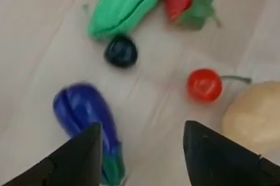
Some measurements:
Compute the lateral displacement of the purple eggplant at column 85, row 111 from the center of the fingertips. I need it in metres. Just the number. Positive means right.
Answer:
-0.027
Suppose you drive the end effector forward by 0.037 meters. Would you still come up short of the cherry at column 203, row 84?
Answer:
yes
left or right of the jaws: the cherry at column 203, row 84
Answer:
right
